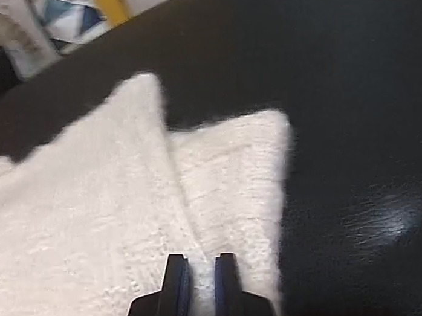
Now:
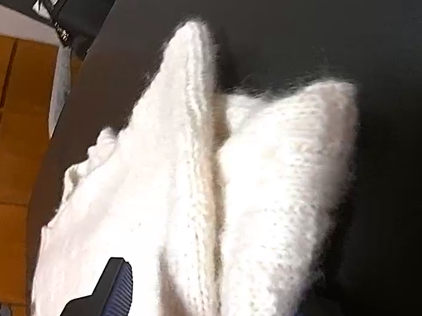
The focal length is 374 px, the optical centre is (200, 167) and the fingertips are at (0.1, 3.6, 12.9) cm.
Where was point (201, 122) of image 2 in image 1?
[164, 129]
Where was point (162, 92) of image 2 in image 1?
[118, 109]
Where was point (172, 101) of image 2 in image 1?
[132, 113]
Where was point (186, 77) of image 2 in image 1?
[146, 100]
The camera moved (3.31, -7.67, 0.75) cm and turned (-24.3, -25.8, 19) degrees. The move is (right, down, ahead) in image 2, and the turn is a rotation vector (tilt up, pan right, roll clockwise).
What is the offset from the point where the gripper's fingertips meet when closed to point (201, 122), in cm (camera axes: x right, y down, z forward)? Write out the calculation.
In image 1: (164, 129)
Lens distortion: small
Corrected for the turn = (164, 129) rotated by (24.3, 25.8, -19) degrees = (301, -71)
Disparity in y = -71 - 122 = -193 px
Pixels from centre = -71 - 167 = -238 px
Depth = (focal length * move down - pixels from centre * move ahead) / disparity = (374 * (-7.67) - (-238) * 0.75) / (-193) = (-2868.58 - (-178.5)) / (-193) = -2690.08 / (-193) = 13.9 cm
Right of the camera = (x - centre x) * depth / focal length = (201 - 200) * 13.9 / 374 = 0.0 cm
Down from the camera = (y - centre y) * depth / focal length = (122 - 167) * 13.9 / 374 = -1.7 cm
Offset = (right, down, depth) - fingertips = (0.0, -1.7, 13.9) - (0.1, 3.6, 12.9) = (-0.1, -5.3, 1.0) cm
Would closing now pinch that exact spot? no
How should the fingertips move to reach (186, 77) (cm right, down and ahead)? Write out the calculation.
In image 1: (146, 100)
Lens distortion: small
Corrected for the turn = (146, 100) rotated by (24.3, 25.8, -19) degrees = (269, -97)
Disparity in y = -97 - 77 = -174 px
Pixels from centre = -97 - 167 = -264 px
Depth = (focal length * move down - pixels from centre * move ahead) / disparity = (374 * (-7.67) - (-264) * 0.75) / (-174) = (-2868.58 - (-198)) / (-174) = -2670.58 / (-174) = 15.3 cm
Right of the camera = (x - centre x) * depth / focal length = (186 - 200) * 15.3 / 374 = -0.6 cm
Down from the camera = (y - centre y) * depth / focal length = (77 - 167) * 15.3 / 374 = -3.7 cm
Offset = (right, down, depth) - fingertips = (-0.6, -3.7, 15.3) - (0.1, 3.6, 12.9) = (-0.7, -7.3, 2.4) cm
Would closing now pinch that exact spot? no
